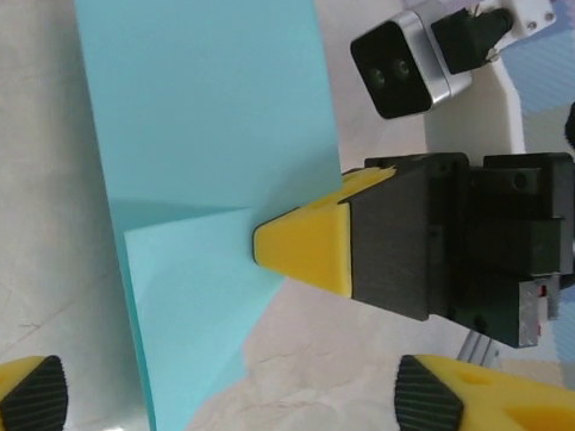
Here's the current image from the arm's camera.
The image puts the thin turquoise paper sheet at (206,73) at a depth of 177mm.
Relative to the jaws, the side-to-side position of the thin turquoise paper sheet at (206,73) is 8mm left.
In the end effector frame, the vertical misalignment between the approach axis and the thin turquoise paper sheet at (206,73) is 39mm up.
